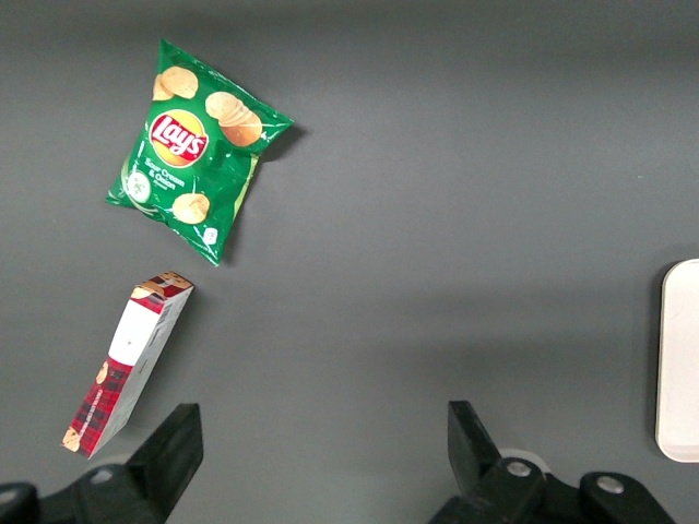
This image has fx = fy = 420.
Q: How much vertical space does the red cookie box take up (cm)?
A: about 9.5 centimetres
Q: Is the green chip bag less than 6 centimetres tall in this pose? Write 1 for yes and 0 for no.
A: 0
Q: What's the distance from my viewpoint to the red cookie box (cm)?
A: about 48.5 centimetres
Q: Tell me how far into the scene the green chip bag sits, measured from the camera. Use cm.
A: about 47.2 centimetres
